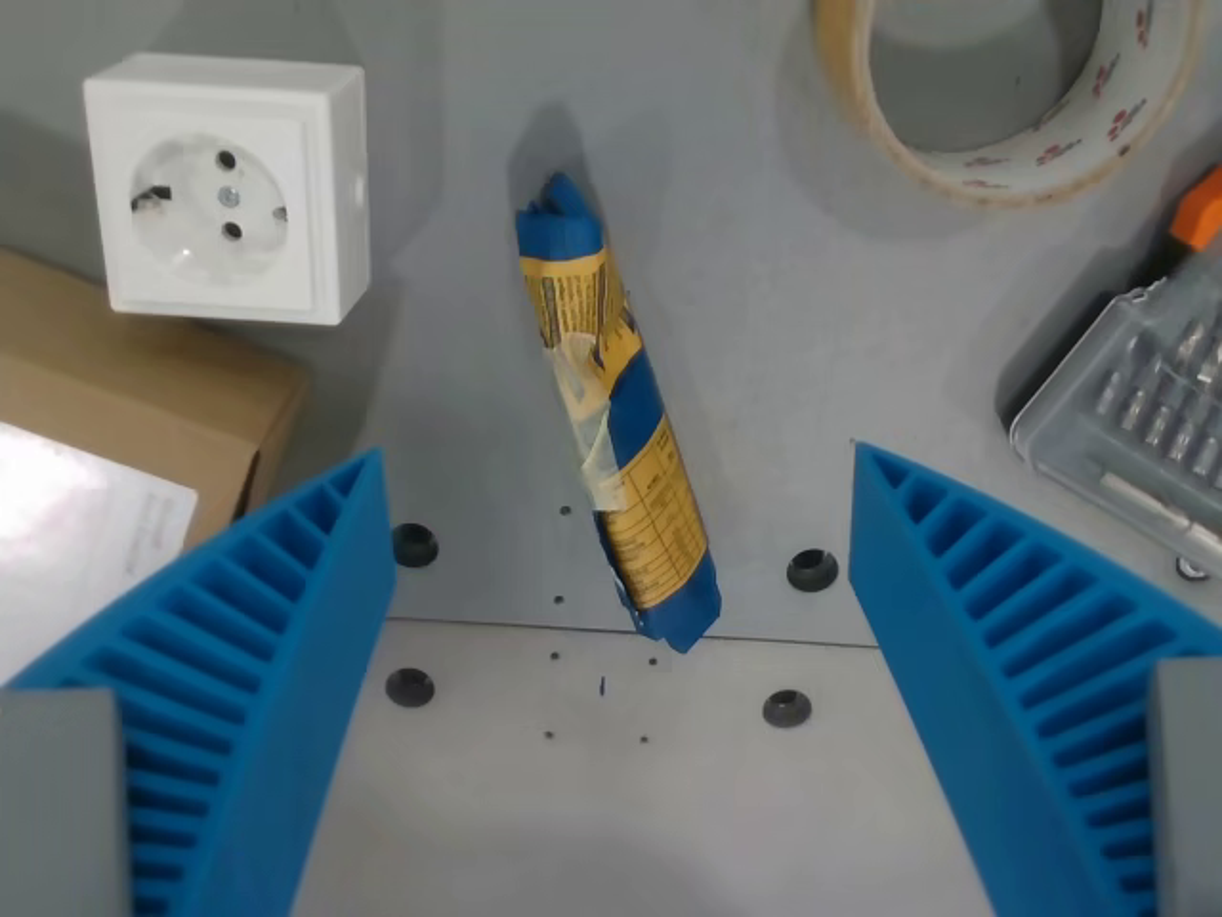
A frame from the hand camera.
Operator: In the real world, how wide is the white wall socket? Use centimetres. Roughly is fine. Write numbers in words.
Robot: Seven centimetres.
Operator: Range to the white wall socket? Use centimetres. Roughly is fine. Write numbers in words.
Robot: Thirty-one centimetres.
